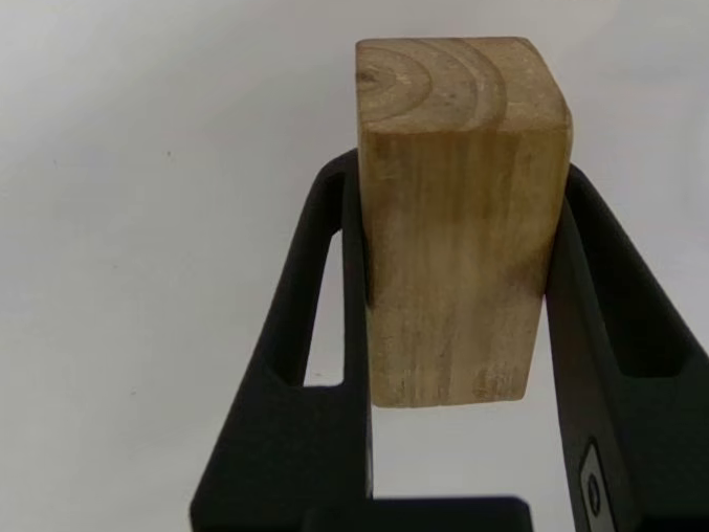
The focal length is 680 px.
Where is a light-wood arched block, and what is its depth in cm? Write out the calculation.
Location: (458, 203)
Opposite edges: (362, 224), (559, 219)
Size in the image = √((559 − 362)² + (224 − 219)²) = 197 px
Actual size ≈ 2.9 cm
Distance = focal length × actual size / size in the image = 680 × 2.9 / 197 = 10.0 cm
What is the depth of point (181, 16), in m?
0.194
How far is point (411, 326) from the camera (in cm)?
10.9
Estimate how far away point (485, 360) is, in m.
0.115
